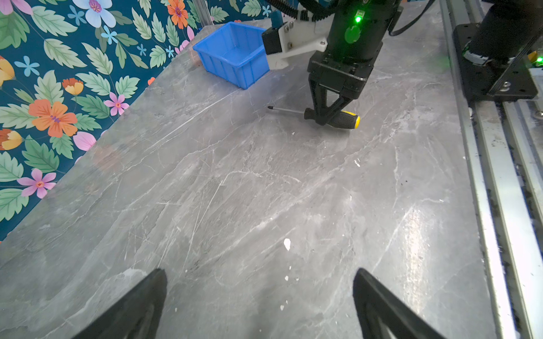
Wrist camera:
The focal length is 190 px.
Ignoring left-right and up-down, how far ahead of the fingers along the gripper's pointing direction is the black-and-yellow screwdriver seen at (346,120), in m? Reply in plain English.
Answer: Counting only the direction the gripper points, the black-and-yellow screwdriver seen at (346,120) is ahead of the jaw tips by 0.23 meters.
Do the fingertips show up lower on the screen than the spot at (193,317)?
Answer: No.
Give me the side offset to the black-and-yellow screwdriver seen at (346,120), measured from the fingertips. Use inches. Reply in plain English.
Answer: To line the gripper up with the black-and-yellow screwdriver seen at (346,120), it needs to move 5 inches to the right.
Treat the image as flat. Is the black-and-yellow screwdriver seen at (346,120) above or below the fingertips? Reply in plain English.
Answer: In the image, the black-and-yellow screwdriver seen at (346,120) is above the fingertips.
